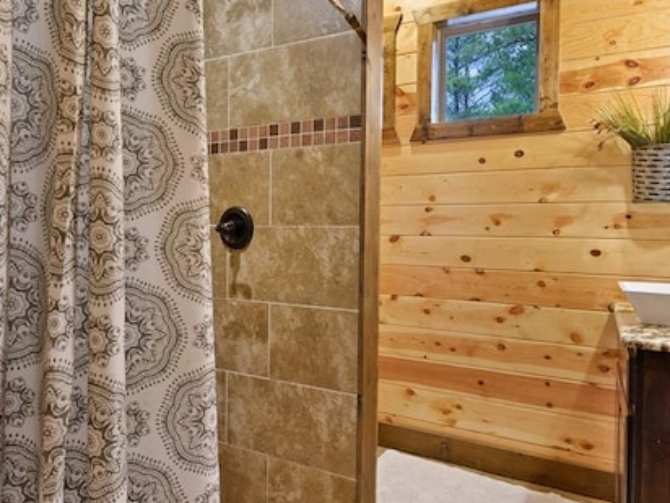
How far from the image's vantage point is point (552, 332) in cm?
211

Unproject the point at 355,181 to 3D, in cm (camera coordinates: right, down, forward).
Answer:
(7, -23, 149)

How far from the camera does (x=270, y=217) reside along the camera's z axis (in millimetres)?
1639

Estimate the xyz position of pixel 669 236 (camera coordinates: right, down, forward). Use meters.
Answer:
(1.41, -0.06, 1.86)

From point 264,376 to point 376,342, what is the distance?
1.40ft

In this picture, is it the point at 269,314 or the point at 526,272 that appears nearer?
the point at 269,314

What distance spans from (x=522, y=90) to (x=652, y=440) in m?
1.63

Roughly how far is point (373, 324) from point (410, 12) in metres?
1.77

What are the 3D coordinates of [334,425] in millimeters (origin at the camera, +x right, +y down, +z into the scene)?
(2, 573, 1547)

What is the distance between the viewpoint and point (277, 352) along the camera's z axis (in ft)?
5.40

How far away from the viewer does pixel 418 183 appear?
241 cm

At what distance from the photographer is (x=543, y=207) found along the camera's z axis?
210cm

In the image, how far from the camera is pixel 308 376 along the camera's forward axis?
1587 millimetres

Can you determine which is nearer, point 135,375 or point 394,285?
point 135,375

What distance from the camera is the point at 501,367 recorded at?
87.8 inches

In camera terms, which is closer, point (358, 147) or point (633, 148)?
point (358, 147)

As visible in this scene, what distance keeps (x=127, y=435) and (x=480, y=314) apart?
71.8 inches

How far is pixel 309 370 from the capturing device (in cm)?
159

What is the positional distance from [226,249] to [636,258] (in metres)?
1.72

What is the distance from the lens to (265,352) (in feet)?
5.47

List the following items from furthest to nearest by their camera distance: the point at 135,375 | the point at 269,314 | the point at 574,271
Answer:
the point at 574,271 → the point at 269,314 → the point at 135,375

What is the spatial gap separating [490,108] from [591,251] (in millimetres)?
849

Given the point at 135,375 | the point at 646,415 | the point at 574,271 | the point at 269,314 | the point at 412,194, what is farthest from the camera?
the point at 412,194
